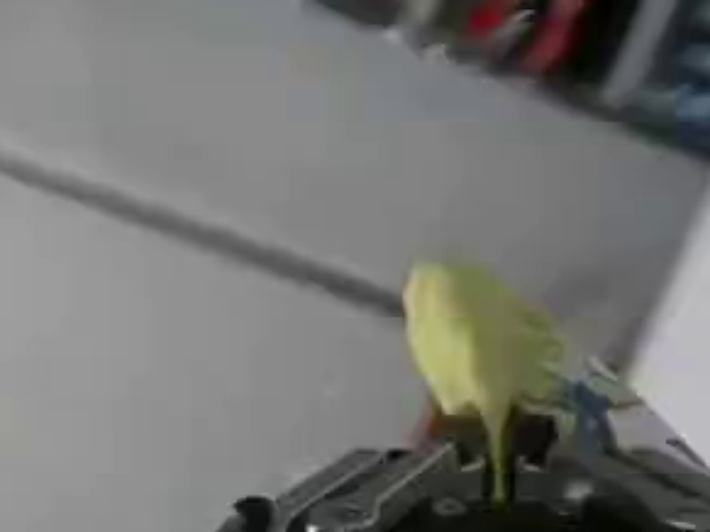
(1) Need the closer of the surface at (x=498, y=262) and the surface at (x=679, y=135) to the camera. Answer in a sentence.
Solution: For the surface at (x=498, y=262) versus the surface at (x=679, y=135), closer to the camera is the surface at (x=679, y=135).
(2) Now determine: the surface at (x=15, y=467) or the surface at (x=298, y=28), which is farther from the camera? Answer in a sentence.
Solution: Of the surface at (x=15, y=467) and the surface at (x=298, y=28), the one farther from the camera is the surface at (x=15, y=467).
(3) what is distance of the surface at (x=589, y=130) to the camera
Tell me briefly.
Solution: The camera depth at the surface at (x=589, y=130) is 1.83 m.
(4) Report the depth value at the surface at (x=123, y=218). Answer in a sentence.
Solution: The surface at (x=123, y=218) appears at a camera distance of 2.04 m.
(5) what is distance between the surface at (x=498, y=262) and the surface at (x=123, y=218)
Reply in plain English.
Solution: Straight-line distance, the surface at (x=498, y=262) to the surface at (x=123, y=218): 0.93 m.
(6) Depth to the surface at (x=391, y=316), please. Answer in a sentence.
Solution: Seen from the camera, the surface at (x=391, y=316) lies at a depth of 2.04 m.
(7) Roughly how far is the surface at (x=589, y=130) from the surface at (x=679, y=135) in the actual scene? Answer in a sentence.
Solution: The Euclidean distance from the surface at (x=589, y=130) to the surface at (x=679, y=135) measures 0.66 m.
